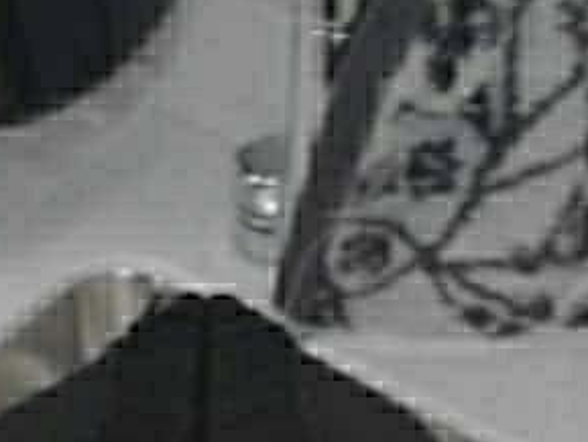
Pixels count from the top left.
The point at (x=479, y=27) — depth?
[A] 55 centimeters
[B] 37 centimeters
[C] 16 centimeters
[D] 24 centimeters
-> [B]
Which is the more distant of the point at (x=479, y=119) and the point at (x=68, y=13)?
[A] the point at (x=479, y=119)
[B] the point at (x=68, y=13)
-> [B]
Give me the direct distance from the point at (x=483, y=29) to the point at (x=68, y=13).
[A] 26 centimeters
[B] 16 centimeters
-> [A]
Camera-to-point at (x=373, y=13) range?
[A] 36 centimeters
[B] 67 centimeters
[C] 19 centimeters
-> [A]
How much is the distance from the point at (x=479, y=27) to the point at (x=373, y=13)?
[A] 6 centimeters
[B] 2 centimeters
[C] 1 centimeter
[D] 3 centimeters
-> [D]
the depth at the point at (x=379, y=5)?
[A] 61 centimeters
[B] 36 centimeters
-> [B]
